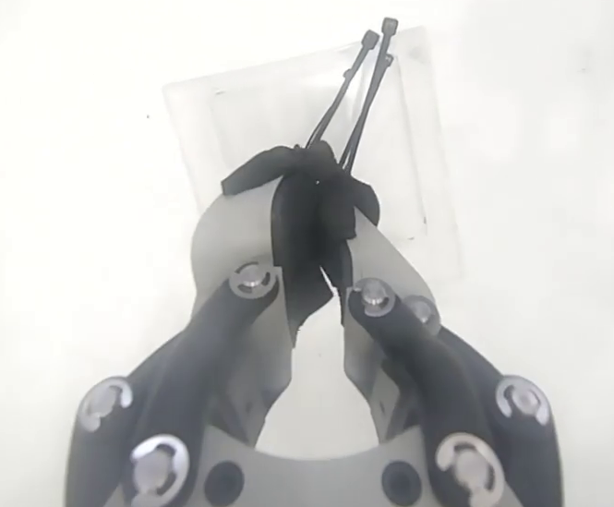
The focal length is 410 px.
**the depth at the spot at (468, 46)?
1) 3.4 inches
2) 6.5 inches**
2

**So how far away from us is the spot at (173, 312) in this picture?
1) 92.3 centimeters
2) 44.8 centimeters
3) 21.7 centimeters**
3

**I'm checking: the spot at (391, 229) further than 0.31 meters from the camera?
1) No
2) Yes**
1

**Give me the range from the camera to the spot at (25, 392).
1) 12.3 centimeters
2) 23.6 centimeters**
2

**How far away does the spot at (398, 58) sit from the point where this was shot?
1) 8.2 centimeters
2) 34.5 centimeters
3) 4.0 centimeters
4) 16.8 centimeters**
4

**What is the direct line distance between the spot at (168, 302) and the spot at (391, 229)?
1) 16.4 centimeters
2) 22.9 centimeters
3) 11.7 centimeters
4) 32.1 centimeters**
3

